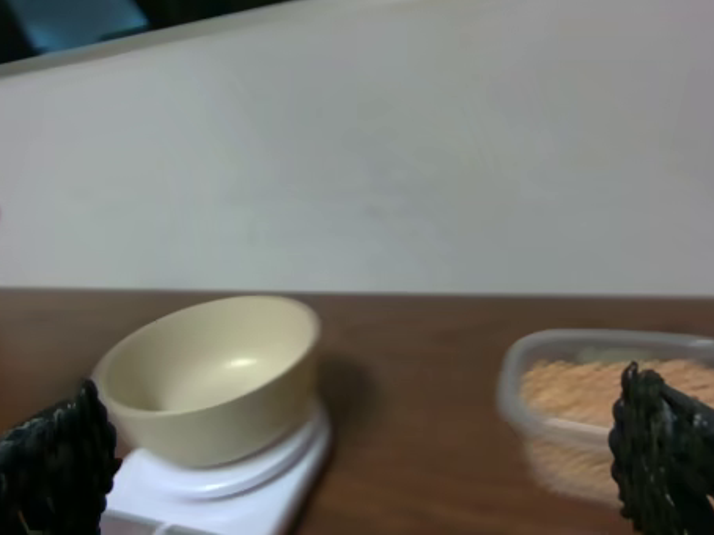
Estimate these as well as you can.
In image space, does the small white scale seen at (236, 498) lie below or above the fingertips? below
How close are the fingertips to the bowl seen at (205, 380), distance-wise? approx. 0.397 m
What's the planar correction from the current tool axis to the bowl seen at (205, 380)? left: 0.135 m; down: 0.227 m
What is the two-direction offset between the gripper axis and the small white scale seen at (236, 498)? left: 0.081 m; down: 0.231 m
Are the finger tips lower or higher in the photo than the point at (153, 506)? higher
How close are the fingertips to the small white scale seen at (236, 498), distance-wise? approx. 0.302 m
